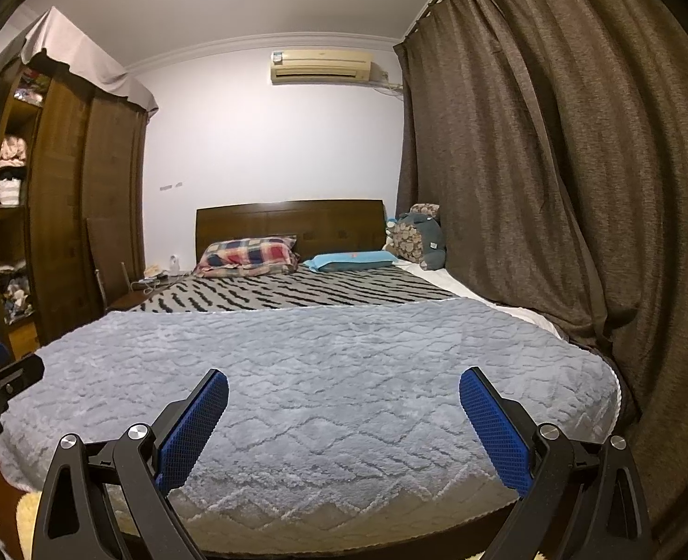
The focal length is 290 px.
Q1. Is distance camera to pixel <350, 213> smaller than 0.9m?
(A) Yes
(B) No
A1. B

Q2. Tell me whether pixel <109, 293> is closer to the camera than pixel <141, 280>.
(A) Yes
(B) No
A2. A

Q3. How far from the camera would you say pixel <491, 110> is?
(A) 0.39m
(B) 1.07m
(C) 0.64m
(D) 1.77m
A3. B

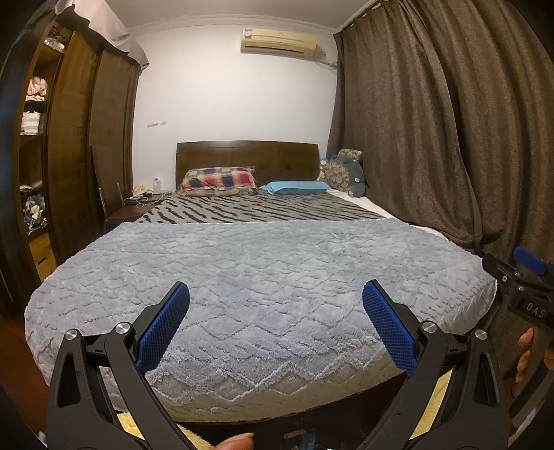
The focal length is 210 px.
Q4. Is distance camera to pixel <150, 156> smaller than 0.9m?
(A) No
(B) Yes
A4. A

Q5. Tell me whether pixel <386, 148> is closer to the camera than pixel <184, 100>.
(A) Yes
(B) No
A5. A

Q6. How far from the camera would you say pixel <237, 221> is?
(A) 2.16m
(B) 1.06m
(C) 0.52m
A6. B

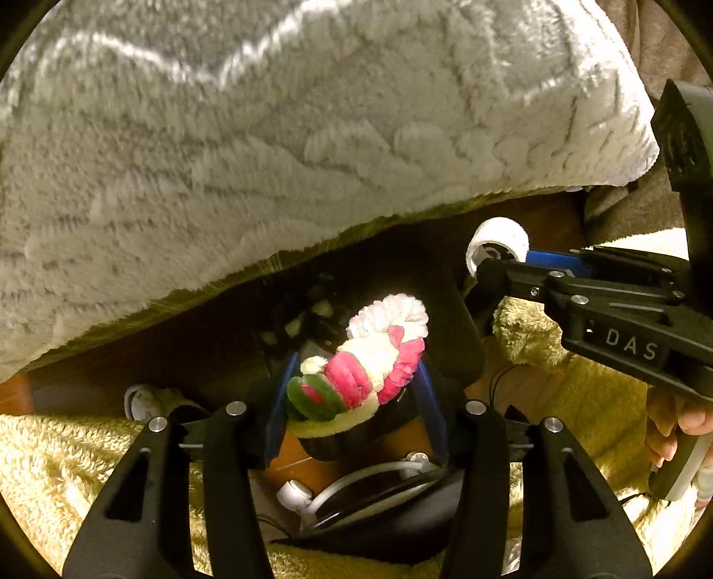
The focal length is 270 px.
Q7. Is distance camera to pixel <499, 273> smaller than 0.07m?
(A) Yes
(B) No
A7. B

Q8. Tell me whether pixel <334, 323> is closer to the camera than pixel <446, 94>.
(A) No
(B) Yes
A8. A

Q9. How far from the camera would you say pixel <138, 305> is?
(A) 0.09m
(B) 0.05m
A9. A

